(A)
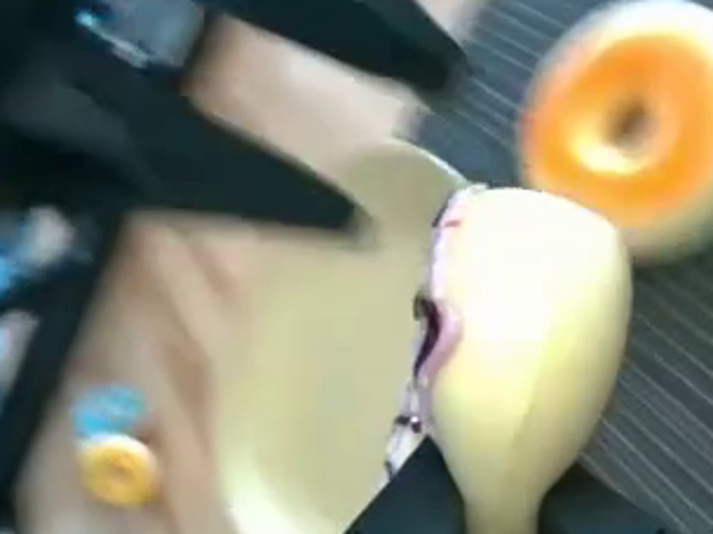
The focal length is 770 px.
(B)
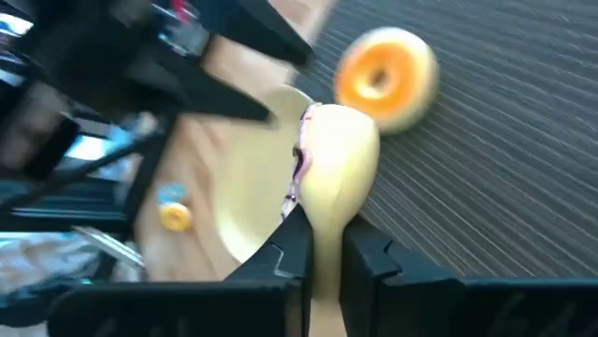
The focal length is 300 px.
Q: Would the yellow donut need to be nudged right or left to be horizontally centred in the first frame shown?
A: right
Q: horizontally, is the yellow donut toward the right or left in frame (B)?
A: left
